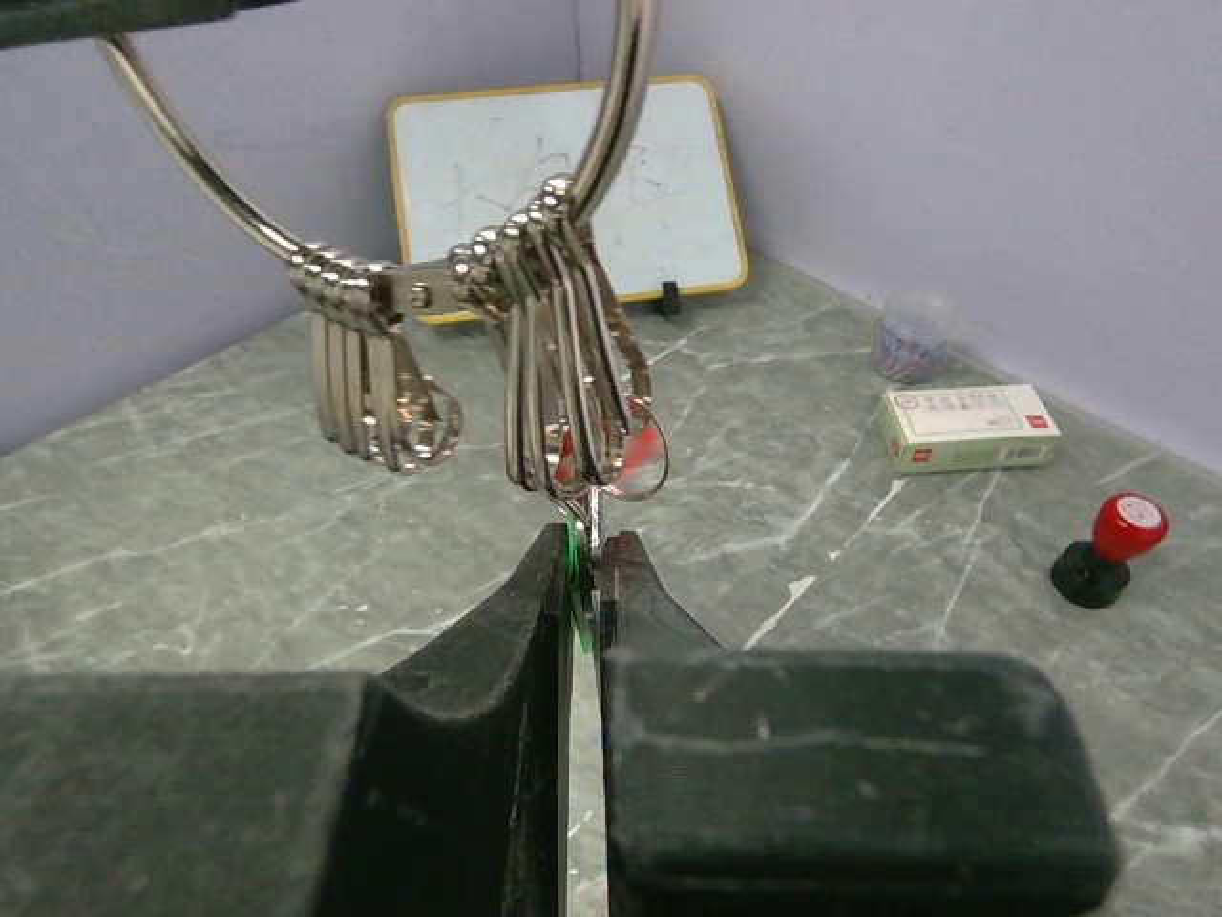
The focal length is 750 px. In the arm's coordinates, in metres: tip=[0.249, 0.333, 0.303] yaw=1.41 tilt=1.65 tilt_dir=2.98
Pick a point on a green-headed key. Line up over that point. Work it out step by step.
Green-headed key: pixel (575, 554)
Spot straight below the gripper: (609, 538)
Gap right in the image ≈ -0.004 m
Gap up in the image ≈ -0.017 m
Image right, in the arm's axes = (cos(yaw), sin(yaw)) = (cos(1.41), sin(1.41)) = (0.160, 0.987)
Image up, in the arm's axes = (-sin(yaw), cos(yaw)) = (-0.987, 0.160)
Move = gap right × image right + gap up × image up = -0.004 × (0.160, 0.987) + (-0.017) × (-0.987, 0.160) = (0.016, -0.007) m
Target = tip + move = (0.249, 0.333) + (0.016, -0.007) = (0.265, 0.326) m
Length of the move = √(0.016² + (-0.007)²) = 0.017 m
Lined up to begin with (within 0.02 m)? 0.017 < 0.02, so yes
